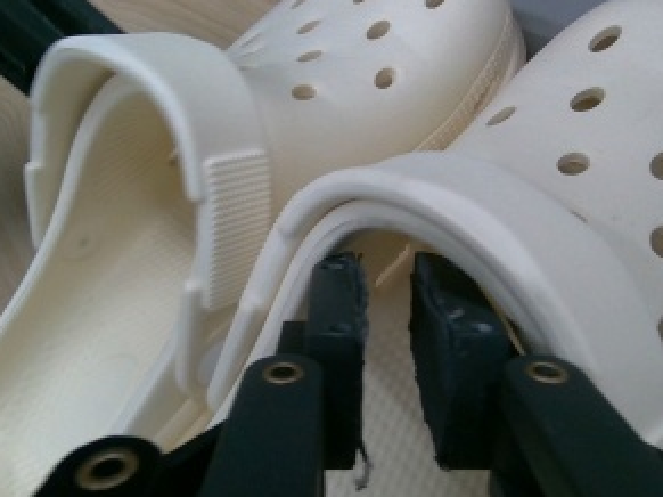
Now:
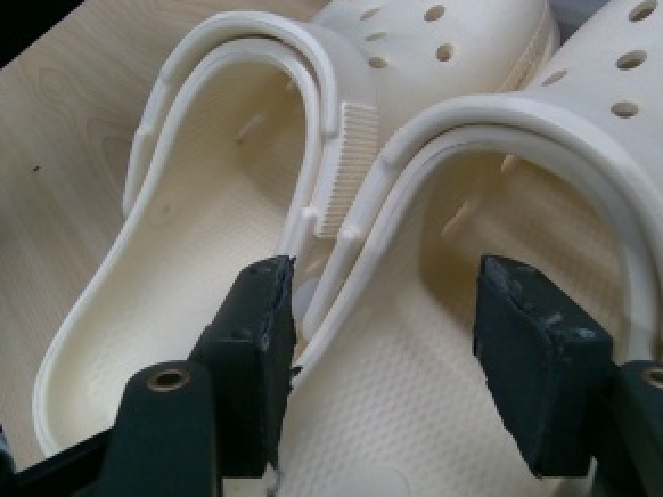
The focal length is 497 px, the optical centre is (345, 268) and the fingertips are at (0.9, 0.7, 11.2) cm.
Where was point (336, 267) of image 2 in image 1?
[239, 337]
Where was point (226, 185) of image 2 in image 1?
[150, 217]
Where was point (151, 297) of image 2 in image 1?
[68, 337]
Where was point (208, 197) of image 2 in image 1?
[134, 226]
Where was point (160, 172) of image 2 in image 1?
[70, 206]
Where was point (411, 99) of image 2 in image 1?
[340, 135]
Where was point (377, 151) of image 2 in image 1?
[274, 214]
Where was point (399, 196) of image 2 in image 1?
[299, 269]
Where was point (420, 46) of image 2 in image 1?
[357, 70]
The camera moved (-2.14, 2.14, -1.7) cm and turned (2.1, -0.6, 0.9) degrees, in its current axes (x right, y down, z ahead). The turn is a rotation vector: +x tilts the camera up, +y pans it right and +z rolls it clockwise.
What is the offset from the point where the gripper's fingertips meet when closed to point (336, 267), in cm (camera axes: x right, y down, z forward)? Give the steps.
In image 1: (239, 337)
Lens distortion: small
Without the rotation = (239, 337) rotated by (-2.1, 0.6, -0.9) degrees = (245, 357)
Shift in x = 245 − 336 = -91 px
Pixels from centre = 245 − 345 = -100 px
Depth = (focal length × move right − pixels from centre × move ahead) ÷ shift = (497 × (-2.14) − (-100) × (-1.7)) ÷ (-91) = (-1063.58 − 170) ÷ (-91) = -1233.58 ÷ (-91) = 13.6 cm
Right of the camera = (x − centre x) × depth ÷ focal length = (336 − 345) × 13.6 ÷ 497 = -0.2 cm
Down from the camera = (y − centre y) × depth ÷ focal length = (267 − 268) × 13.6 ÷ 497 = 0.0 cm
Offset = (right, down, depth) − fingertips = (-0.2, 0.0, 13.6) − (0.9, 0.7, 11.2) = (-1.1, -0.7, 2.4) cm
Would the fingertips close on that exact spot? no
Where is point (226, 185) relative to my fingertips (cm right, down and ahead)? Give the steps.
In image 1: (150, 217)
Lens distortion: small
Without the rotation = (150, 217) rotated by (-2.1, 0.6, -0.9) degrees = (156, 239)
Shift in x = 156 − 226 = -70 px
Pixels from centre = 156 − 345 = -189 px
Depth = (focal length × move right − pixels from centre × move ahead) ÷ shift = (497 × (-2.14) − (-189) × (-1.7)) ÷ (-70) = (-1063.58 − 321.3) ÷ (-70) = -1384.88 ÷ (-70) = 19.8 cm
Right of the camera = (x − centre x) × depth ÷ focal length = (226 − 345) × 19.8 ÷ 497 = -4.7 cm
Down from the camera = (y − centre y) × depth ÷ focal length = (185 − 268) × 19.8 ÷ 497 = -3.3 cm
Offset = (right, down, depth) − fingertips = (-4.7, -3.3, 19.8) − (0.9, 0.7, 11.2) = (-5.6, -4.0, 8.6) cm
Would the fingertips close on that exact spot? no
